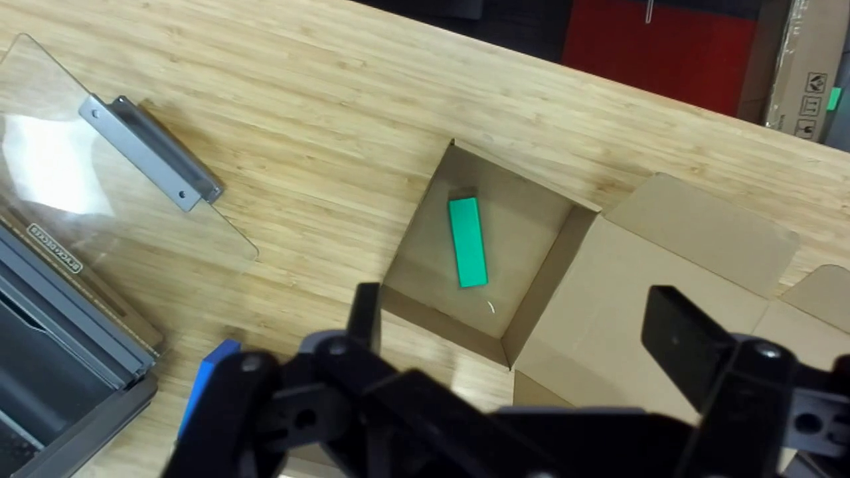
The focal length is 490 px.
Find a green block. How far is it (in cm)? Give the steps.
Location: (465, 218)
Edge pixels: (462, 198), (474, 285)
Span in the image = √((474 − 462)² + (285 − 198)²) = 88 px
Physical span ≈ 9.0 cm
Distance from the camera = focal length × physical span / span in the image = 490 × 9.0 / 88 = 50.1 cm
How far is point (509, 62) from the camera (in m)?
0.476
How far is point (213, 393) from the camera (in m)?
0.098
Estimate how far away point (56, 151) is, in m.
0.493
